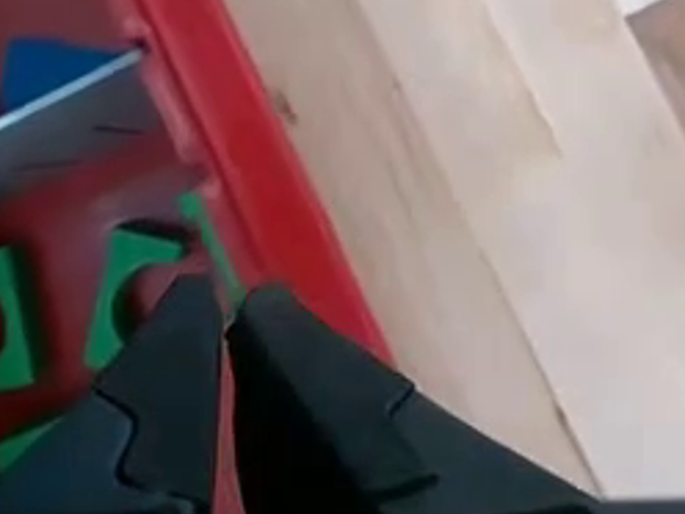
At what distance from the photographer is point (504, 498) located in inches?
2.48

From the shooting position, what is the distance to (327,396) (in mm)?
76

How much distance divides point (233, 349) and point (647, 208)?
34.3cm

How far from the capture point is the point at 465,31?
0.394 metres

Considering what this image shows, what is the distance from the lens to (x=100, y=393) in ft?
0.239

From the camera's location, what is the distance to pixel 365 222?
40.3 centimetres

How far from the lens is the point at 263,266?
20.2cm

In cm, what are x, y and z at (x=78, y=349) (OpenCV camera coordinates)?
(-11.8, 4.2, 39.4)

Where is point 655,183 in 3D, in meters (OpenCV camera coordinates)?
(0.126, -0.032, 0.404)

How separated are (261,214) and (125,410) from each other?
0.133 m

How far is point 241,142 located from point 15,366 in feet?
0.747

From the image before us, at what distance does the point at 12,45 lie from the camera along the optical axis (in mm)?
366

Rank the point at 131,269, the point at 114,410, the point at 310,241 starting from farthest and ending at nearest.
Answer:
the point at 131,269
the point at 310,241
the point at 114,410

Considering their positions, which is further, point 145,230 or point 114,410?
point 145,230

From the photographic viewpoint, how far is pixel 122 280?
37.7cm

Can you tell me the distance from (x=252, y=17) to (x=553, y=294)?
0.573ft

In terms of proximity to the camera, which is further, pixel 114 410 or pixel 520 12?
pixel 520 12

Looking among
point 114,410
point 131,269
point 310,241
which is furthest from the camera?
point 131,269

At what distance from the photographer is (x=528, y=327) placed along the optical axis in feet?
1.347

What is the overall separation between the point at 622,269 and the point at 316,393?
1.155 ft

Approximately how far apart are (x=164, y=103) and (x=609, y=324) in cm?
26.7

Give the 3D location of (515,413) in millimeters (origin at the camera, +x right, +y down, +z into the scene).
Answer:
(70, 65, 415)

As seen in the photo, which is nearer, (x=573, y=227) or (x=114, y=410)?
(x=114, y=410)
